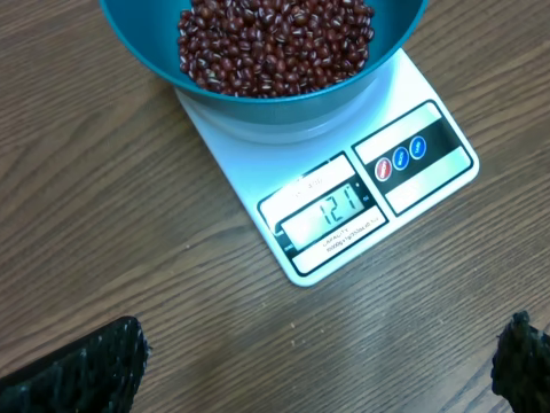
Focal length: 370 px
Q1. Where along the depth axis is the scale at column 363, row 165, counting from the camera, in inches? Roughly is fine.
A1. 10 in

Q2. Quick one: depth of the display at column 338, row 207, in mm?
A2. 240 mm

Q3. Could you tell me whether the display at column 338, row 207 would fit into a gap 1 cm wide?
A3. no

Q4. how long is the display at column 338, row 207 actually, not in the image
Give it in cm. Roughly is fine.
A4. 5 cm

